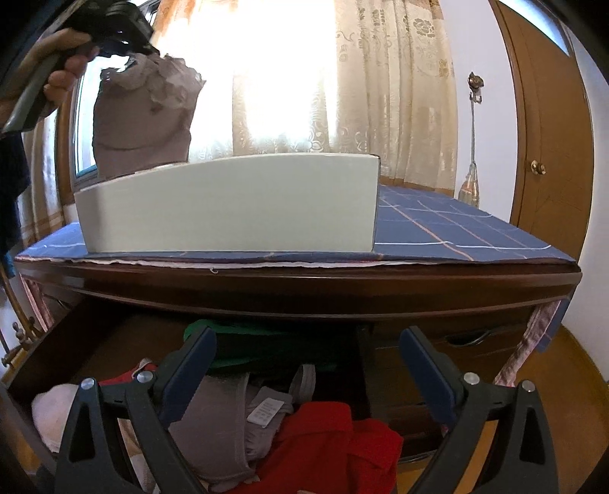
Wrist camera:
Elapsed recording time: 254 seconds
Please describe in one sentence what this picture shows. An open drawer of clothing lies beneath a wooden top covered with a blue checked cloth, on which stand a white box-like object and a crumpled greyish bag, with curtains and a brown door behind.
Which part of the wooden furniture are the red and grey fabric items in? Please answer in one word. Drawer
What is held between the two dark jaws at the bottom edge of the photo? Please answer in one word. Nothing
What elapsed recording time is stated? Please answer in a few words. 254 seconds
What depth does the camera see the red garment at column 327, row 445 at? Reply in plain English. Measured from the camera, the red garment at column 327, row 445 is 109 mm away.
